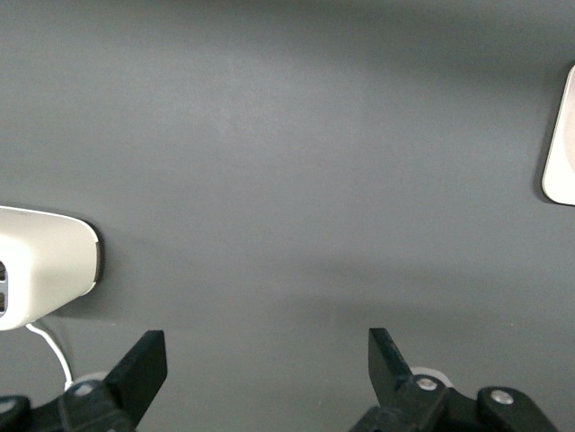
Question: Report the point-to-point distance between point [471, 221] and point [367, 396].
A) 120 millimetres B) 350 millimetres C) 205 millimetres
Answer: B

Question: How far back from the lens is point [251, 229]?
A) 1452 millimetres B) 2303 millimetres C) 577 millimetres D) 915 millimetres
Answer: C

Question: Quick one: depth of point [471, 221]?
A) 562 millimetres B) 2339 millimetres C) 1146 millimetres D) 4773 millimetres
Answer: A

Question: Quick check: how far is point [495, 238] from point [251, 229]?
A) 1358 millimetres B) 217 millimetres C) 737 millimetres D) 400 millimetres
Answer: D

